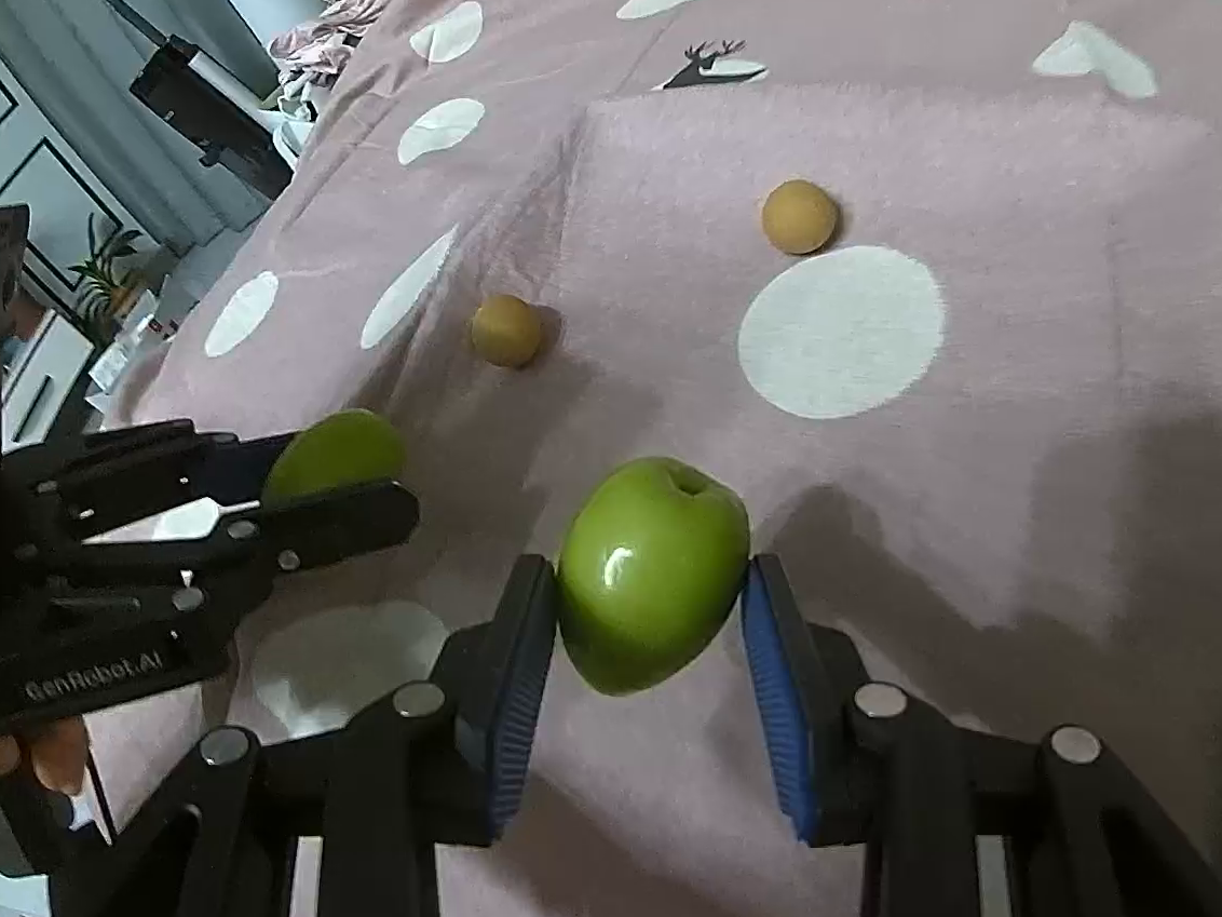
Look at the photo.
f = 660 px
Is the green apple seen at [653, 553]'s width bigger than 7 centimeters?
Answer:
no
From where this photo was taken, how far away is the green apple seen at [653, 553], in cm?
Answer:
10.7 centimeters
